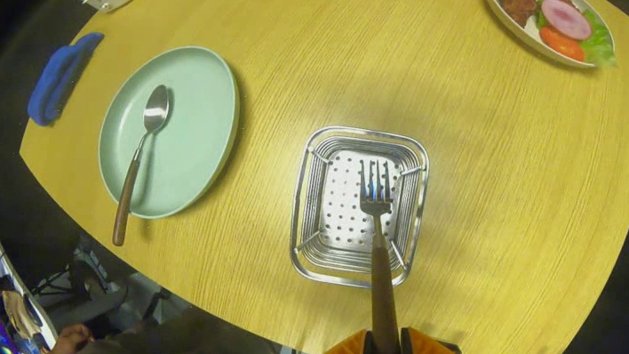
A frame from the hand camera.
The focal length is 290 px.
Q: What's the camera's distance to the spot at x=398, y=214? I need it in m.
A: The spot at x=398, y=214 sits about 0.251 meters away.
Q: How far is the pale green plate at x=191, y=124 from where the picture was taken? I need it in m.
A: I'd say 0.298 meters.
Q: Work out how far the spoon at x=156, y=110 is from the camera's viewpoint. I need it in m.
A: About 0.304 meters.
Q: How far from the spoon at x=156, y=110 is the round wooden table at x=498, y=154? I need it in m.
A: Looks like 0.377 meters.
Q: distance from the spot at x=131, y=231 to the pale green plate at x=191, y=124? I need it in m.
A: Just about 0.163 meters.
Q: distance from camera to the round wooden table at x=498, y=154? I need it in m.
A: The camera is 0.240 meters from the round wooden table at x=498, y=154.
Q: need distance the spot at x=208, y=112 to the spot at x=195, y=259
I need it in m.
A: Estimated: 0.175 meters.
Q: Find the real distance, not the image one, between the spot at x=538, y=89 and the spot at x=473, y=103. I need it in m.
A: It's about 0.092 meters.
